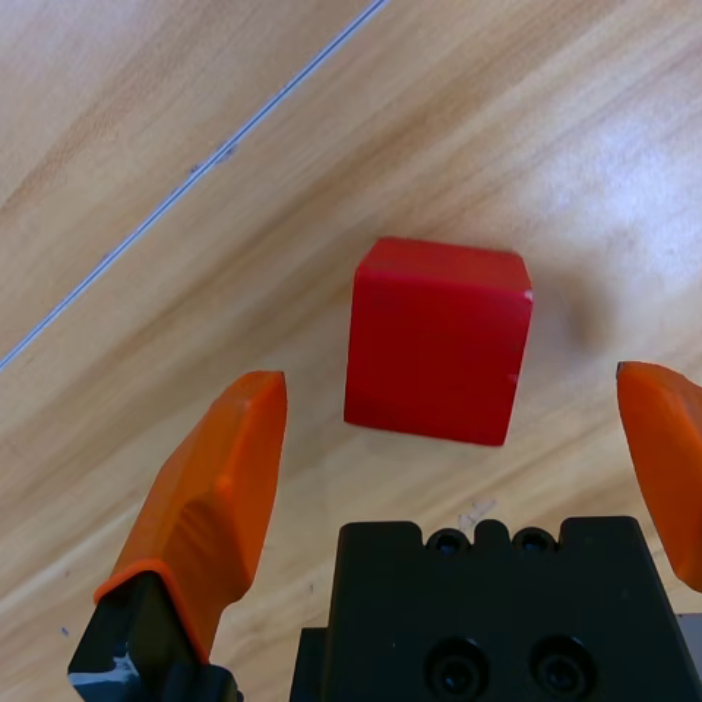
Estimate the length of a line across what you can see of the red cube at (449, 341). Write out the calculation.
Real span ≈ 4.0 cm
Opposite edges: (349, 325), (524, 353)
Span in pixels = √((524 − 349)² + (353 − 325)²) = 177 px
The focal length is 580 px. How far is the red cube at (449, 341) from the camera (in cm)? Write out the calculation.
Distance = focal length × real span ÷ span in pixels = 580 × 4.0 ÷ 177 = 13.1 cm
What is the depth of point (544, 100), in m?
0.146
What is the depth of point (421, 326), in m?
0.130
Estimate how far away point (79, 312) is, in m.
0.181
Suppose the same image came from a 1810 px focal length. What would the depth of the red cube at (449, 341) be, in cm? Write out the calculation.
Distance = focal length × real span ÷ span in pixels = 1810 × 4.0 ÷ 177 = 40.9 cm
